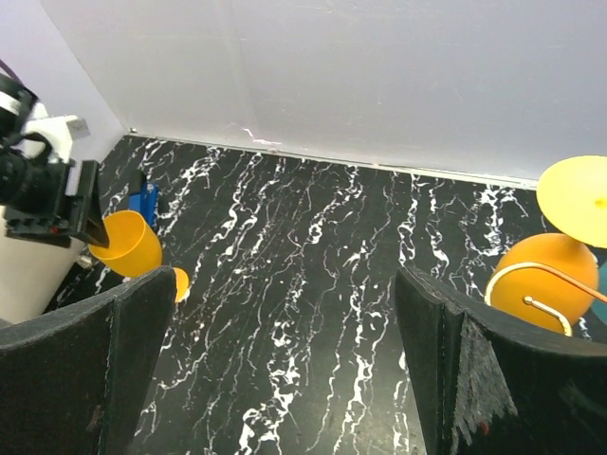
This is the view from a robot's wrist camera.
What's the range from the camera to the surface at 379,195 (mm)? Roughly 704 mm.
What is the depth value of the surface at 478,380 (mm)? It's about 82 mm away.
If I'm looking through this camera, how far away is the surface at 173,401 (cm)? The depth is 53.7 cm.
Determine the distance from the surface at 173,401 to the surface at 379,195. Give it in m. About 0.487 m apart.
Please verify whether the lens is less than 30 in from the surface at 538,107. Yes
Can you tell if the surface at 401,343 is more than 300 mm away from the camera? Yes
